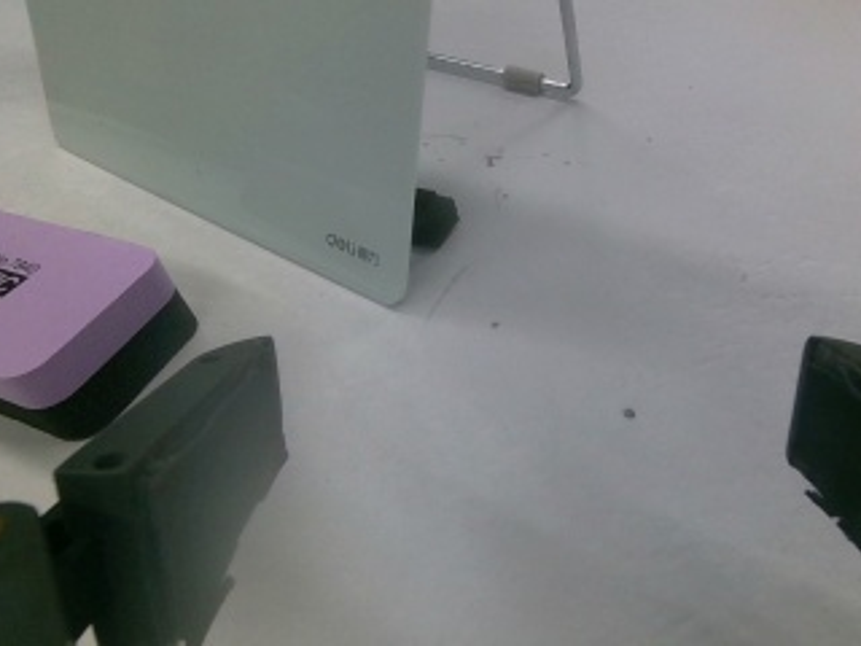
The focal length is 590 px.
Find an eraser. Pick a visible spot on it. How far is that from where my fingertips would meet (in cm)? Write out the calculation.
Where the fingertips would meet: pixel (529, 356), depth ≈ 11.2 cm
Eraser: pixel (55, 321), depth ≈ 14.3 cm
Ahead = object depth - fingertip depth = 14.3 - 11.2 = 3.1 cm
Right of the fingertips ≈ -11.4 cm
Down from the fingertips ≈ -0.7 cm
Straight-line distance = √(ahead² + right² + down²) = √(3.1² + (-11.4)² + (-0.7)²) = 11.8 cm
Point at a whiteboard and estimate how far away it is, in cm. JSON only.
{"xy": [240, 103], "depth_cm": 18.4}
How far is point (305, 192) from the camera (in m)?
0.180
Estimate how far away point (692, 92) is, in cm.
25.5
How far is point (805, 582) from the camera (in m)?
0.114
